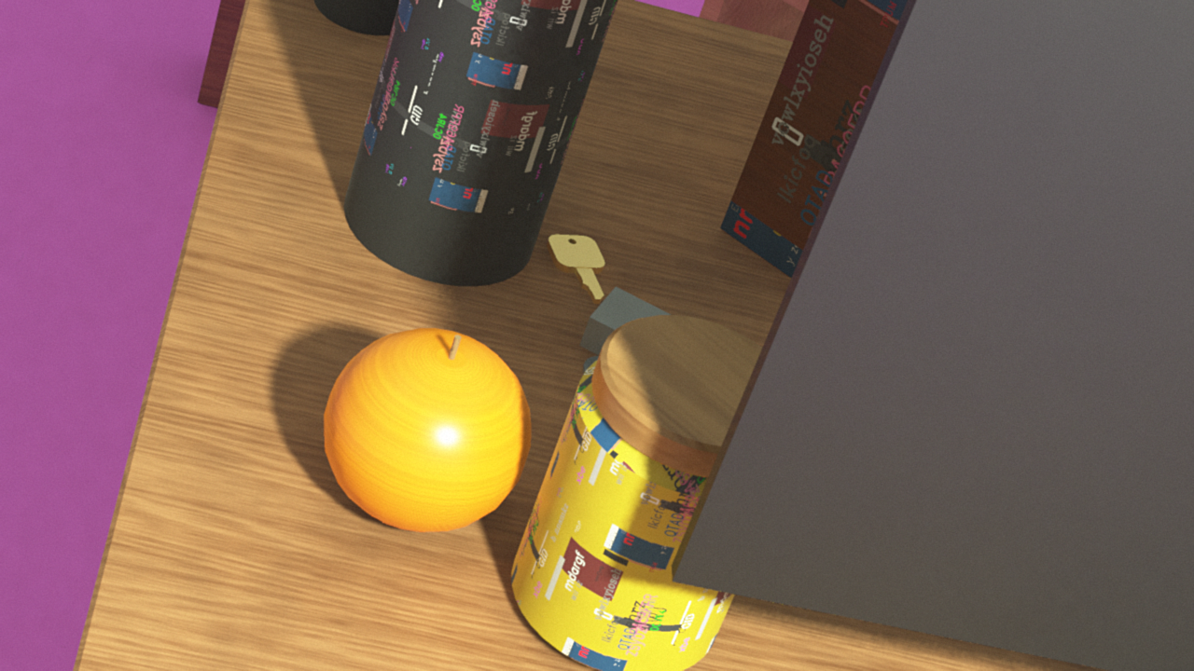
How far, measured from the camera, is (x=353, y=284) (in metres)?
1.10

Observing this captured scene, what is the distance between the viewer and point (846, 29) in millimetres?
1129

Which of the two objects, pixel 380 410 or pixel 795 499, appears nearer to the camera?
pixel 795 499

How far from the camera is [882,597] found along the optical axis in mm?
874

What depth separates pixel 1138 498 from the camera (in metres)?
0.85

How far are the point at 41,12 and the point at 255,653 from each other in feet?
6.19

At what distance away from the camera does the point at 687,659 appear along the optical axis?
955 millimetres

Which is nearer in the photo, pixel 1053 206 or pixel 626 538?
pixel 1053 206

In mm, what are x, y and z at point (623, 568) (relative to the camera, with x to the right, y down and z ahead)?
(10, 84, 916)

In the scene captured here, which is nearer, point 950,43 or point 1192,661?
point 950,43

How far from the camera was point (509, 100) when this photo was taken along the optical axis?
1.06 metres

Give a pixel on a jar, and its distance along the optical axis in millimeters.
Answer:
(632, 498), 899 millimeters

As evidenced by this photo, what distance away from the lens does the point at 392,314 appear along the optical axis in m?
1.09

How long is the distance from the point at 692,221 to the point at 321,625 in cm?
35.4

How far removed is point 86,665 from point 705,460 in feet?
0.74

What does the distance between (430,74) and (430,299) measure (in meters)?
0.10

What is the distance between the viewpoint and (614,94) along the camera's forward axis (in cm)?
128.0

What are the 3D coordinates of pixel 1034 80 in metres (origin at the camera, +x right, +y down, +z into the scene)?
(0.128, -0.075, 0.747)
